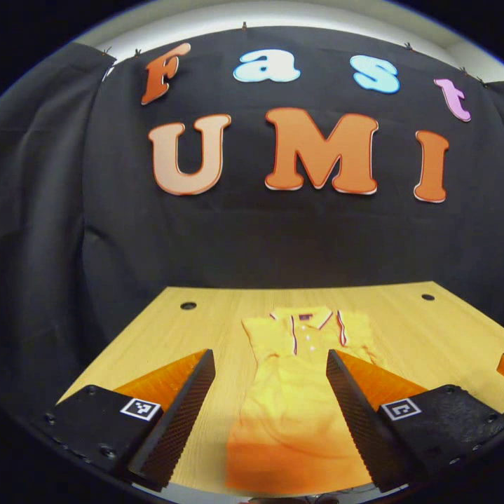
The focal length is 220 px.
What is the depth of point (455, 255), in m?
0.76
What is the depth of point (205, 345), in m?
0.50
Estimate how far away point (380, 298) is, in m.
0.71
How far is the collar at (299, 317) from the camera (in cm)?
62.9
